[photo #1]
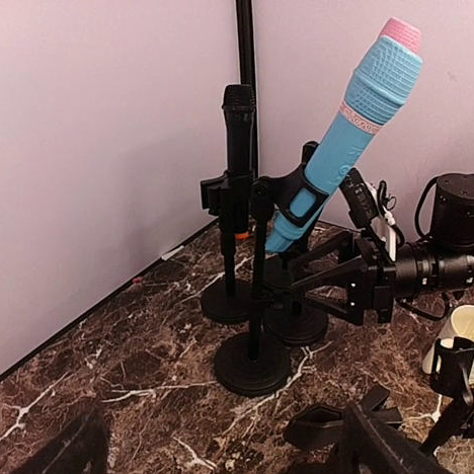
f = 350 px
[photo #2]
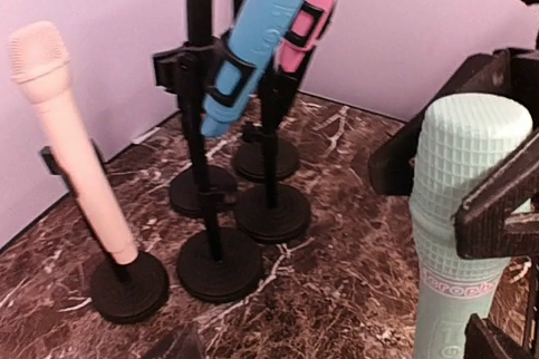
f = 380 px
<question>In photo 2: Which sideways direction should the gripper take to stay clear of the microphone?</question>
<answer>right</answer>
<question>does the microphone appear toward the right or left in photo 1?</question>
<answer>right</answer>
